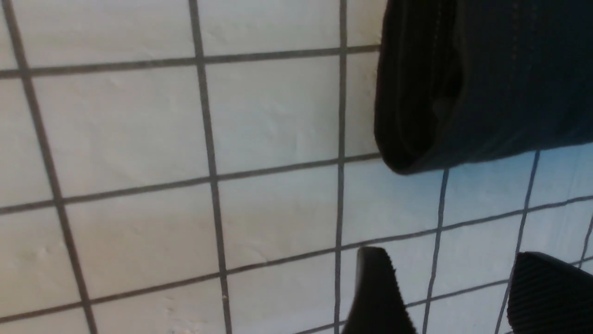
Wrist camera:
what depth is the spot at (12, 83) at
In m, please. Just the number.
0.114

what depth is the spot at (264, 273) at
In m, please. Just the number.
0.163

what depth is the spot at (69, 299) at
In m, please. Just the number.
0.142

